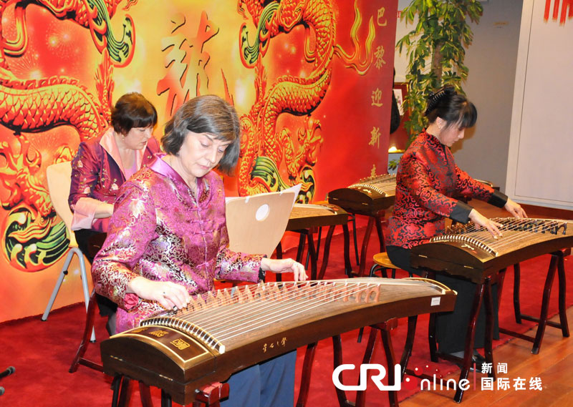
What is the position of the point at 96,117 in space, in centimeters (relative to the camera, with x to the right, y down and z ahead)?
(-109, -49, 354)

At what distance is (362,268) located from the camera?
13.4 ft

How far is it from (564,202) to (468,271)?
489 centimetres

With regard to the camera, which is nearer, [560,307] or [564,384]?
[564,384]

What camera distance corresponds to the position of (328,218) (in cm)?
340

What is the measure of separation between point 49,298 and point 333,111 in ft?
9.51

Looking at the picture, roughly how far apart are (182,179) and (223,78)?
2.48 m

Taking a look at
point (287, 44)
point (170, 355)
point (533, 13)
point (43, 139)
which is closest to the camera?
point (170, 355)

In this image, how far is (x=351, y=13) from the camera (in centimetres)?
535

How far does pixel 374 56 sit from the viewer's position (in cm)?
577

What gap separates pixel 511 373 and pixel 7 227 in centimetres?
264

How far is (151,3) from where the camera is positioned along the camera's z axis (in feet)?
11.9

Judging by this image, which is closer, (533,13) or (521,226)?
(521,226)

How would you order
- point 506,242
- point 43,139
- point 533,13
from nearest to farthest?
point 506,242, point 43,139, point 533,13

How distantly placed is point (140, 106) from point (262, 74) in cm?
174

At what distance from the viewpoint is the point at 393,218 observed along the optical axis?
10.1 ft

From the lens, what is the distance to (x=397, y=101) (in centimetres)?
675

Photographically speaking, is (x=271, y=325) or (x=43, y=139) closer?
(x=271, y=325)

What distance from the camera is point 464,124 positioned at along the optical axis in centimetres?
295

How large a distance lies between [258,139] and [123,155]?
65.0 inches

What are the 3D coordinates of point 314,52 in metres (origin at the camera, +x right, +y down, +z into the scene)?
(0.23, -1.22, 5.01)

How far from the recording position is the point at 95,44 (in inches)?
135

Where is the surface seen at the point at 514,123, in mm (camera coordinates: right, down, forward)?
(2610, -918, 7070)
